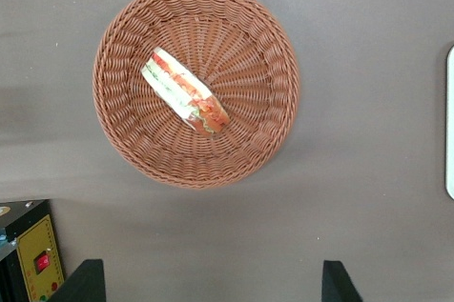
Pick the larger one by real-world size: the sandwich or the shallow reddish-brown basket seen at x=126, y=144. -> The shallow reddish-brown basket
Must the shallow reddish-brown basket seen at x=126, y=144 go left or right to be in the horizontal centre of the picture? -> Right
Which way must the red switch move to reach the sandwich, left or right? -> Right
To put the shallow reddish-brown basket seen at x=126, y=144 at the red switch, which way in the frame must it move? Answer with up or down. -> Down
